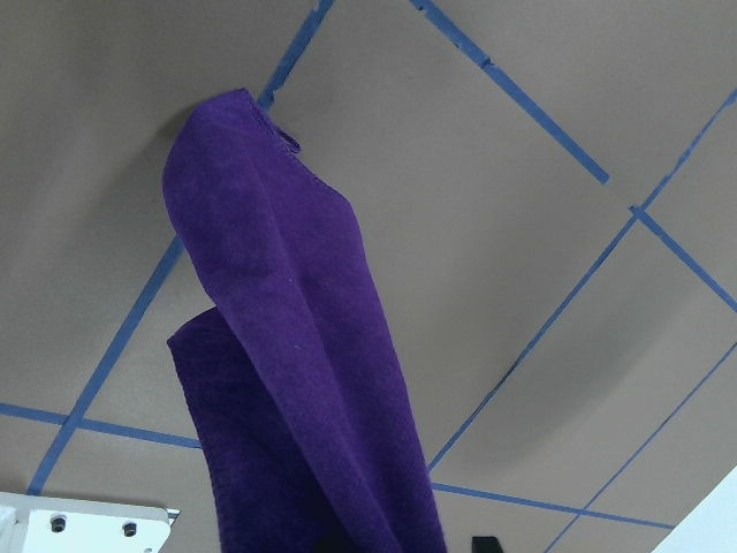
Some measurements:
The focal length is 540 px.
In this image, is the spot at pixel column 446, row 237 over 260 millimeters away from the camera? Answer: Yes
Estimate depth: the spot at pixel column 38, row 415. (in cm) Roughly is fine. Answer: Approx. 40 centimeters
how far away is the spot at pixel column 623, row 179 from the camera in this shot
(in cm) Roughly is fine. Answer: Approx. 53 centimeters
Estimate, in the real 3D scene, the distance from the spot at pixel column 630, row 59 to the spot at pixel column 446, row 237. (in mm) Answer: Approx. 218 millimeters
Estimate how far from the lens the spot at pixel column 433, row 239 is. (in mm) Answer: Approx. 470 millimeters
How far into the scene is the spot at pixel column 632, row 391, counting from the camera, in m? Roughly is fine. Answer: Approx. 0.75 meters
